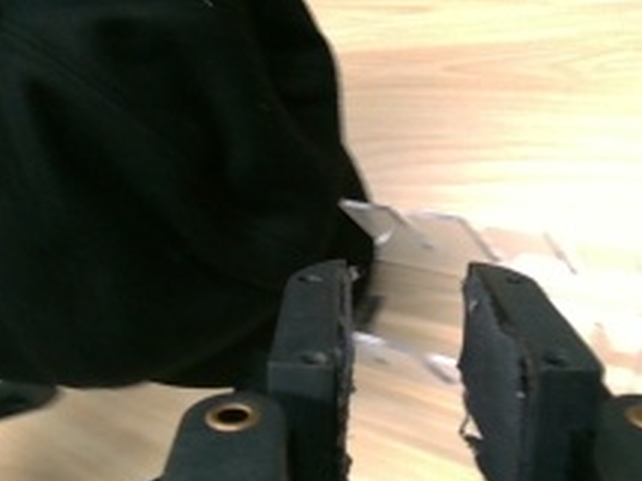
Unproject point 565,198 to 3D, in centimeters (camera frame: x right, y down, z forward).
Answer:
(13.1, -2.2, 34.3)

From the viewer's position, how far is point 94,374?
0.765ft

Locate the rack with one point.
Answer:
[434,243]

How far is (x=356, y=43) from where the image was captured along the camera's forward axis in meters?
0.49

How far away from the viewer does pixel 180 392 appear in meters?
0.42

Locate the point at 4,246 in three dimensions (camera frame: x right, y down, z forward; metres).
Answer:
(-0.098, 0.002, 0.205)

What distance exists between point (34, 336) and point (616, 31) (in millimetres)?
348

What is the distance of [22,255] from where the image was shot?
0.21m

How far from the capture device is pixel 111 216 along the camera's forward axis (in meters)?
0.21

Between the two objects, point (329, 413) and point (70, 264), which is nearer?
point (329, 413)

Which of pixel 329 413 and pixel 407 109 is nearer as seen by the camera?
pixel 329 413

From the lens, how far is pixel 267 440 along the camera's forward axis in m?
0.07

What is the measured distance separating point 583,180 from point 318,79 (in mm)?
164

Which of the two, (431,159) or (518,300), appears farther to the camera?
(431,159)

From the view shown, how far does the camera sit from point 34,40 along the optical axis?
0.20 m

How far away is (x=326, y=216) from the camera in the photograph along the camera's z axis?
10.19 inches

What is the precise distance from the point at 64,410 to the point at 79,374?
26.1 cm

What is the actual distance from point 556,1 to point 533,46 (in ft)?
0.12
